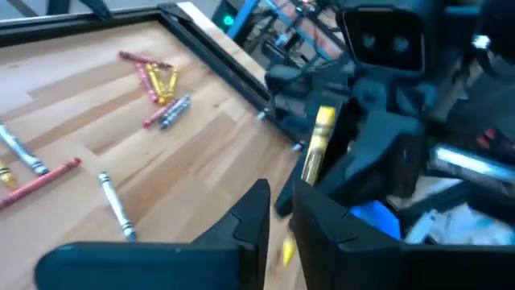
In this photo, the way the grey crayon at (127,228) must go, left or right, to reach the yellow crayon at (326,116) is right.
Keeping the gripper fixed, to line up with it the pink-red crayon at (59,171) would have to be pushed in this view to the right.
Camera depth of the yellow crayon at (326,116) relative to the pink-red crayon at (59,171): closer.
